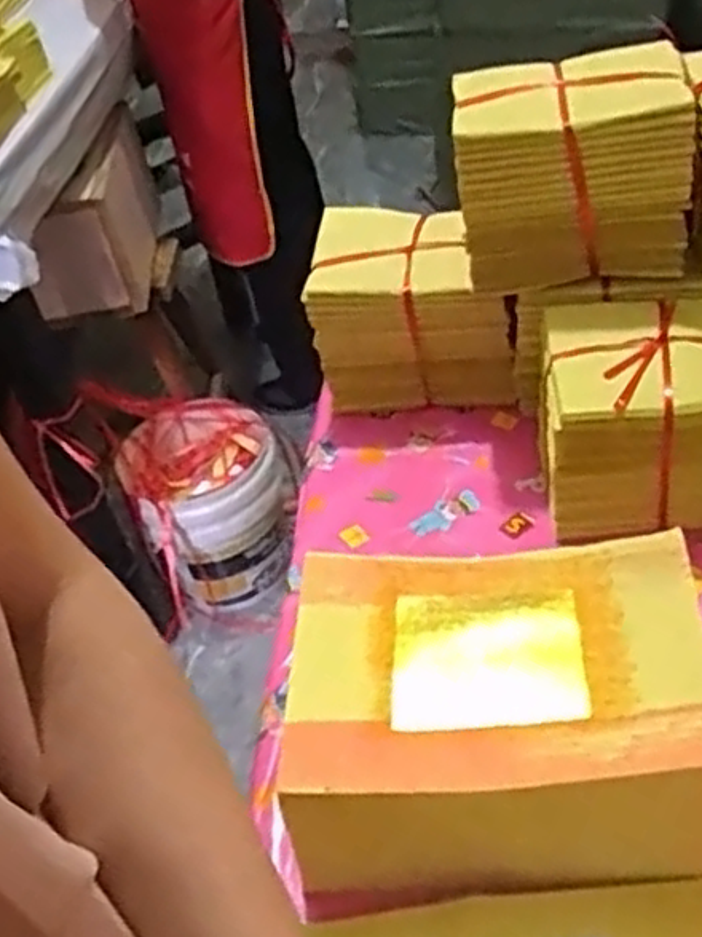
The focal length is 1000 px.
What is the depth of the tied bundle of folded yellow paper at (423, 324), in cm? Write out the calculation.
Endpoints: (307, 310), (507, 310)
True span ~ 17.5 cm
Span in the image = 507 - 307 = 200 px
Distance = focal length * true span / span in the image = 1000 * 17.5 / 200 = 87.5 cm
